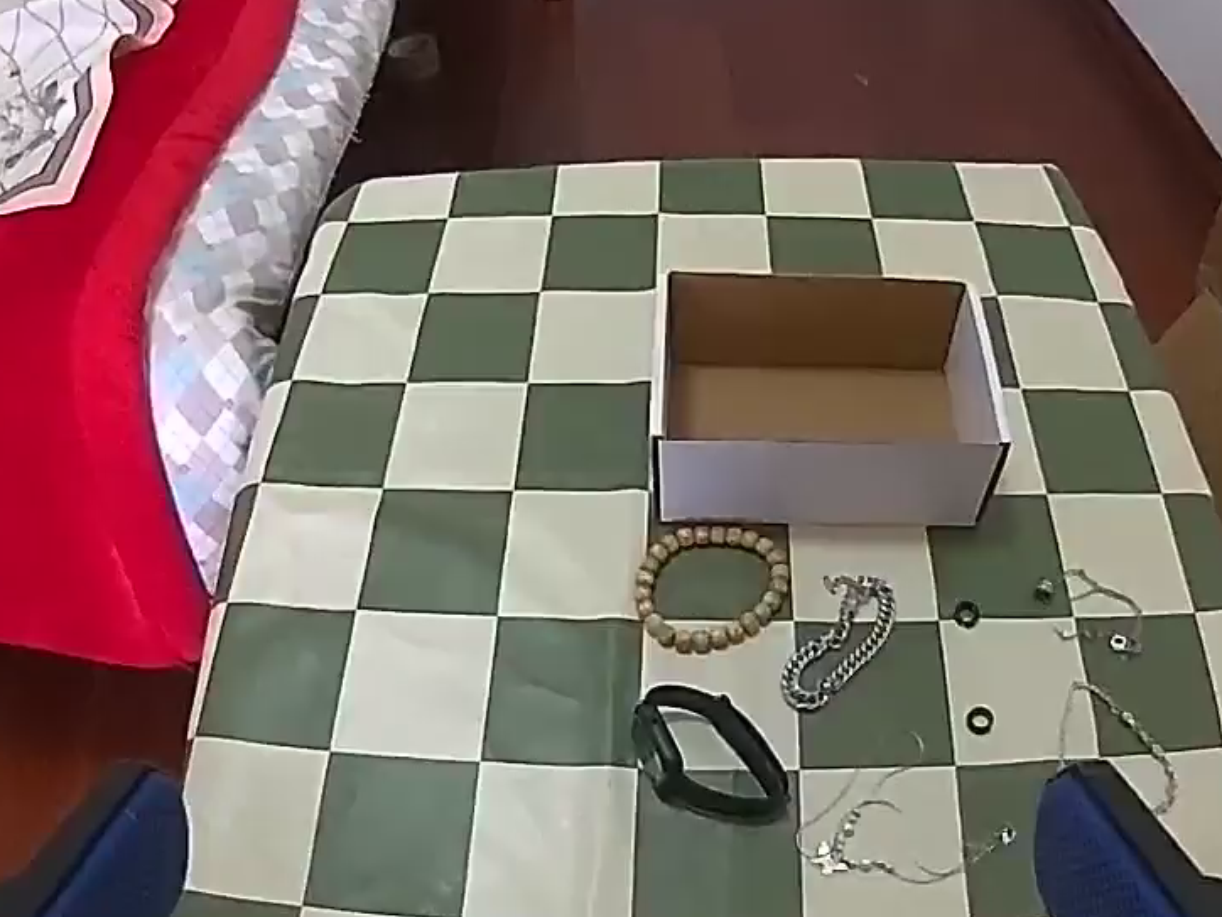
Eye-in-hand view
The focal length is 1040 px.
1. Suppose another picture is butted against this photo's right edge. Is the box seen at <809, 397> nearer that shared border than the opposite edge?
yes
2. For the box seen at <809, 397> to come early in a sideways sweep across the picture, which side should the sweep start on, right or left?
right
